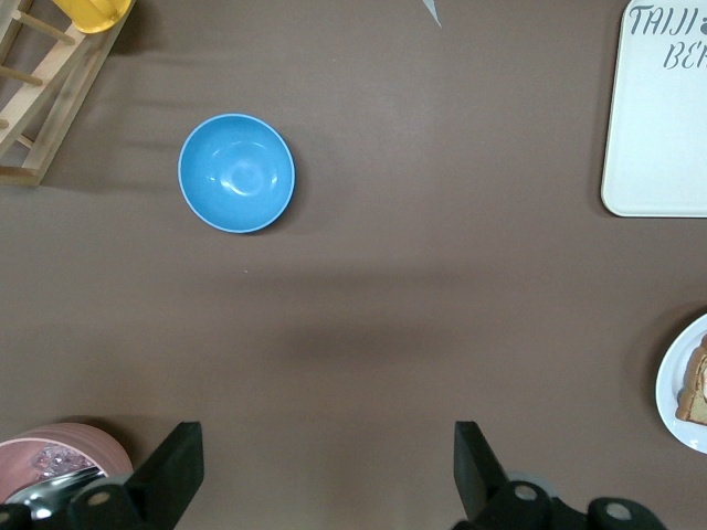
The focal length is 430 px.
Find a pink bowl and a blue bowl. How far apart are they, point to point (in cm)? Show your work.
Pink bowl: pixel (94, 444), depth ≈ 55.4 cm
Blue bowl: pixel (236, 166), depth ≈ 52.8 cm
Gap across the image ≈ 40.7 cm
Depth gap = 55.4 − 52.8 = 2.6 cm
Straight-line distance = √(gap across the image² + depth gap²) = √(40.7² + 2.6²) = 40.8 cm
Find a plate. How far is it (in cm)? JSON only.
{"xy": [690, 433], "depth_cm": 58.0}
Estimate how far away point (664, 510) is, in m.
0.633
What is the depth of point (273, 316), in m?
0.577
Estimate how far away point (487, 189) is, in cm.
54.4
